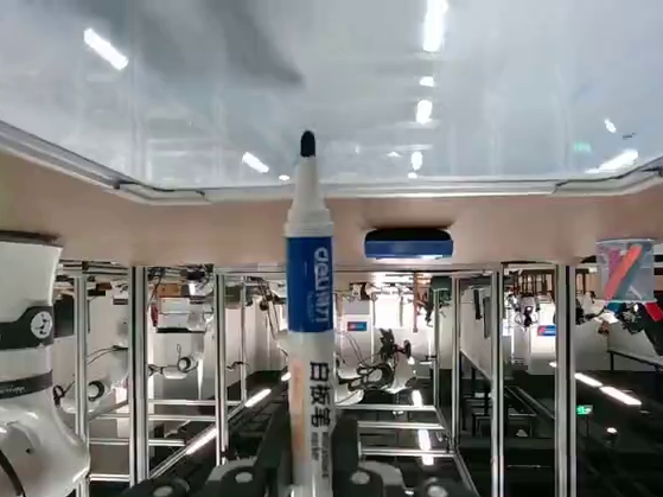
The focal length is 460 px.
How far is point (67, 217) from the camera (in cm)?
42.1
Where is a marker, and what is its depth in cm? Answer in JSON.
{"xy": [308, 355], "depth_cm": 13.0}
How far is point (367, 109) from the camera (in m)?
0.159
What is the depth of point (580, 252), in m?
0.891
